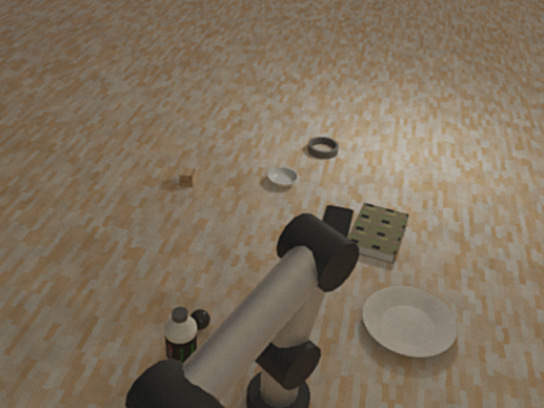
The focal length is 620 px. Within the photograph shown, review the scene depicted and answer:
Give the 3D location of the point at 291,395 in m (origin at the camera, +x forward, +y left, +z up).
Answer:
(1.084, -0.036, -0.339)

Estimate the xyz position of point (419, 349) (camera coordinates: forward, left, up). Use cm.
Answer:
(124.9, -30.1, -29.7)

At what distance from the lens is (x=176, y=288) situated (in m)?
1.36

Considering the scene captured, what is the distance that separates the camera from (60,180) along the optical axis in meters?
1.67

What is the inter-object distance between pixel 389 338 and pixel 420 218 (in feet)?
1.47

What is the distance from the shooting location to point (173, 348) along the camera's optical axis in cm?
115.8

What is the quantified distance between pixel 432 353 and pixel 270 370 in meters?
0.39

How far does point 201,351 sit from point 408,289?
2.284 feet

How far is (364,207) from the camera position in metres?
1.60

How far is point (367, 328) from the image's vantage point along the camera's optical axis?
1.27 m

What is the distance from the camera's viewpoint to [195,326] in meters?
1.16

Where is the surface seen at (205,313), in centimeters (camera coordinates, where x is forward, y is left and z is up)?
(125.7, 13.5, -22.4)

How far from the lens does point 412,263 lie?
58.11 inches

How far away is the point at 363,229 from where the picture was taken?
152.8 centimetres

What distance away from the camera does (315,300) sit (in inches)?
38.15

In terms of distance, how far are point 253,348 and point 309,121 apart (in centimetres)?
127.6
